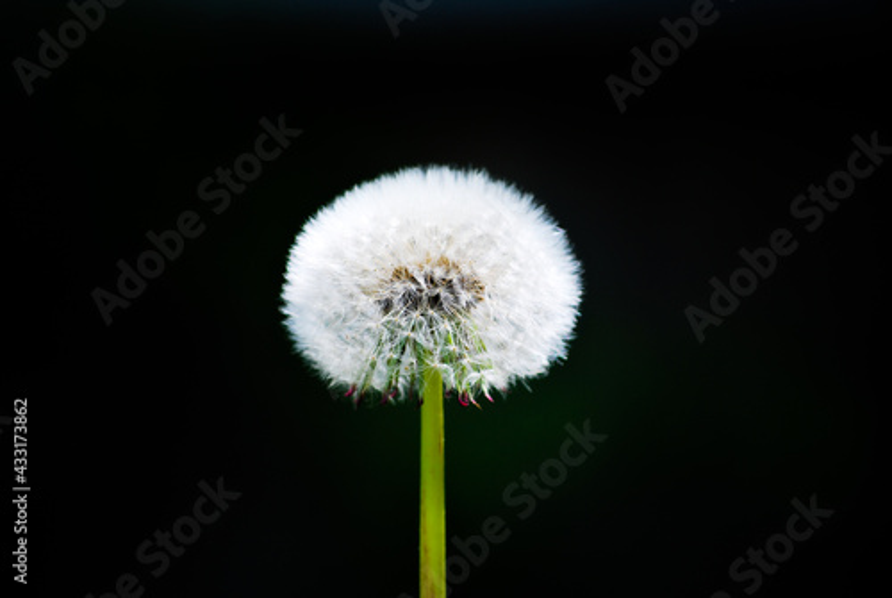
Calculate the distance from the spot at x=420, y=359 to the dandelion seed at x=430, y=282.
around 0.5 inches

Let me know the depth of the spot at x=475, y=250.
around 6.0 inches

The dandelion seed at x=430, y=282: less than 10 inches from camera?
yes

